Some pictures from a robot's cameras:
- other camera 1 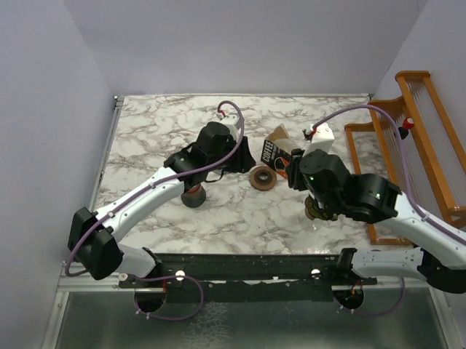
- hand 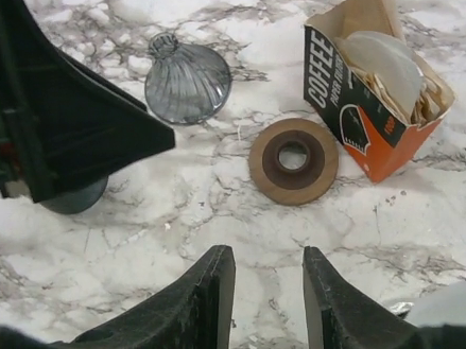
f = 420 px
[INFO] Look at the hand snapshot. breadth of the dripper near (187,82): 11 centimeters.
